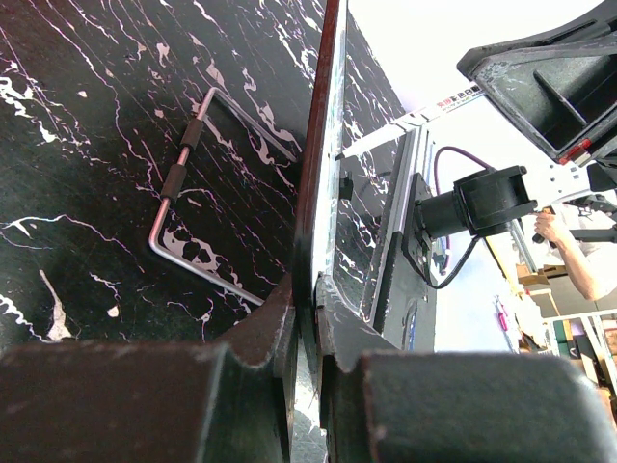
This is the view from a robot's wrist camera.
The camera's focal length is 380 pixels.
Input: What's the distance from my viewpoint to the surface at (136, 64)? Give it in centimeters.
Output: 24.8 cm.
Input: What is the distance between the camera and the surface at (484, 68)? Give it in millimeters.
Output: 203 mm.
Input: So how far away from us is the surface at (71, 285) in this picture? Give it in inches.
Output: 7.0 in.
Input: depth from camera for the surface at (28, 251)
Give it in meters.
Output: 0.169 m.
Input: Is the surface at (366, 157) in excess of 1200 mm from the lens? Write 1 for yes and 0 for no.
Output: 0
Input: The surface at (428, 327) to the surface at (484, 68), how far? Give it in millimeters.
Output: 374 mm.
